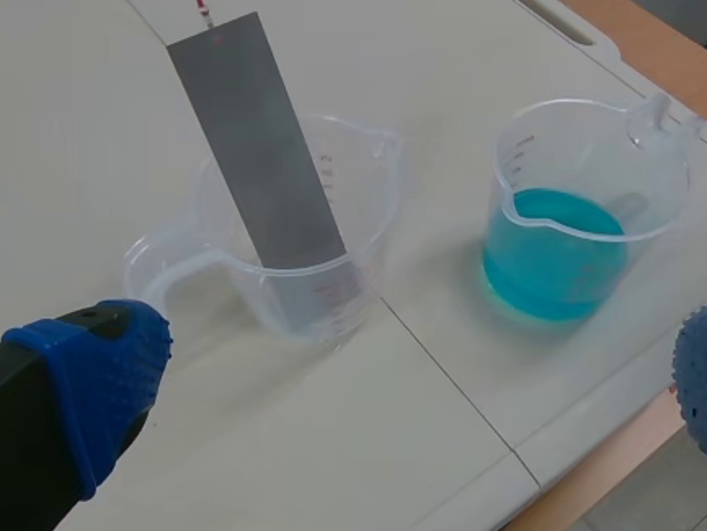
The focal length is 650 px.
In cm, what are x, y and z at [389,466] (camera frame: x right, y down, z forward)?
(1.7, 9.5, 29.8)

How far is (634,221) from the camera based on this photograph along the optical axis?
34.5 cm

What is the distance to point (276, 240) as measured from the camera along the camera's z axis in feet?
1.048

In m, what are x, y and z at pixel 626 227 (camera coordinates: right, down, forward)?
(0.148, -0.020, 0.348)

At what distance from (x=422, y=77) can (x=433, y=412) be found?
253 mm

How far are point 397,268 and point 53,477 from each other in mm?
288

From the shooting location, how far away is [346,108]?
0.441m

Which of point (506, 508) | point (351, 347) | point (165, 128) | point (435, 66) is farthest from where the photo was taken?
point (435, 66)

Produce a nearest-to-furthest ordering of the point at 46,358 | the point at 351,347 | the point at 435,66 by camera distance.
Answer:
the point at 46,358 → the point at 351,347 → the point at 435,66

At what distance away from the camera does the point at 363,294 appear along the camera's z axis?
334mm

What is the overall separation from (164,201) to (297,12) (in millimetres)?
203

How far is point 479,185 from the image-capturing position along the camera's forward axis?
1.327ft

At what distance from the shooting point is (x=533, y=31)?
50.1cm

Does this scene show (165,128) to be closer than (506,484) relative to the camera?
No

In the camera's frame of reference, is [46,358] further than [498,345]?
No

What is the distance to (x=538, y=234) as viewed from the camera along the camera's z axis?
300 mm

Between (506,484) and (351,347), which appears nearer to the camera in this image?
(506,484)

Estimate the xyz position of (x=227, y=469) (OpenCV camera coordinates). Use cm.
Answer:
(-5.9, 9.6, 29.6)

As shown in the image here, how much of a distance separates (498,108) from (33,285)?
1.029 feet

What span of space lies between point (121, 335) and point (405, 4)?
1.549 feet

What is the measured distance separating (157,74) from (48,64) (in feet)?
0.258

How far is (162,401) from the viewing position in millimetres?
316

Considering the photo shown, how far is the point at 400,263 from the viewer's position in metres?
0.367
